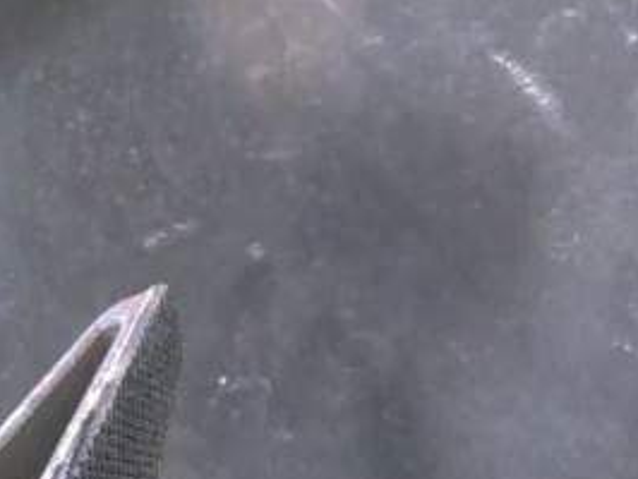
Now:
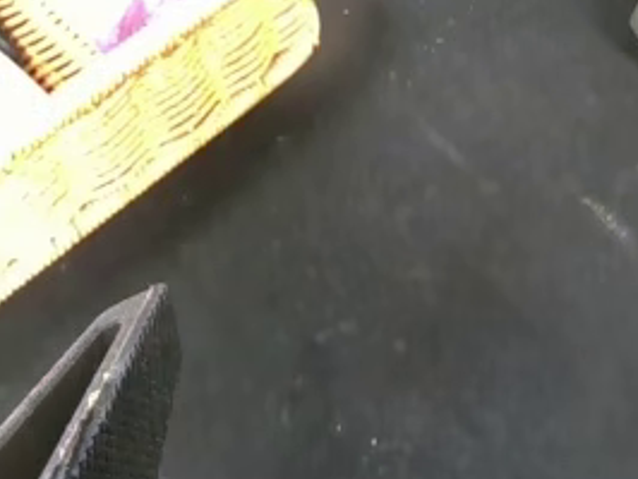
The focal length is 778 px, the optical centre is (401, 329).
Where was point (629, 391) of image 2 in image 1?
[549, 303]
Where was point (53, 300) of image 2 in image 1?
out of view
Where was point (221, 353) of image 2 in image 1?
[12, 268]
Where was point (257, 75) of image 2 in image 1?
out of view
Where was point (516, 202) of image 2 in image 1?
[408, 58]
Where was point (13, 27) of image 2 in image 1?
out of view
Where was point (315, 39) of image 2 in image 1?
out of view
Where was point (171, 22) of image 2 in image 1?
out of view
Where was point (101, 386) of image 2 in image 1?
on the gripper
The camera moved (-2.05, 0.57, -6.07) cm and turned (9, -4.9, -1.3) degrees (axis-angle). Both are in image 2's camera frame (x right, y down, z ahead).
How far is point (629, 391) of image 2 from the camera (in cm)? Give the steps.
In image 1: (549, 303)
Lens distortion: small
Corrected for the turn = (549, 303) rotated by (-9, 4.9, 1.3) degrees = (620, 431)
Disparity in y = 431 - 391 = 40 px
Pixels from centre = 431 - 329 = 102 px
Depth = (focal length × move down - pixels from centre × move ahead) / disparity = (778 × 0.57 - 102 × (-6.07)) / 40 = (443.46 - (-619.14)) / 40 = 1062.6 / 40 = 26.6 cm
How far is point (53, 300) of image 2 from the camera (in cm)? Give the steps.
In image 1: out of view, so can't triangulate
Estimated depth ≈ 26.9 cm
